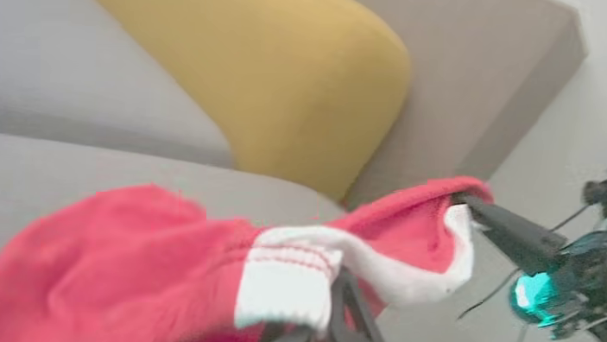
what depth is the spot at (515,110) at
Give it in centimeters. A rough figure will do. Approximately 94 cm.
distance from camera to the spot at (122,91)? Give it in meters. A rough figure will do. Approximately 0.71 m.
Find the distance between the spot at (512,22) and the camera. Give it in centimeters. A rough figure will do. Approximately 90 cm.
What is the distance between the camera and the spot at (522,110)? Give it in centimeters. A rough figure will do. Approximately 98 cm.
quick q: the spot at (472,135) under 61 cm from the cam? No.
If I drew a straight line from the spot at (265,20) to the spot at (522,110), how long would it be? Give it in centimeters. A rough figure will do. Approximately 60 cm.
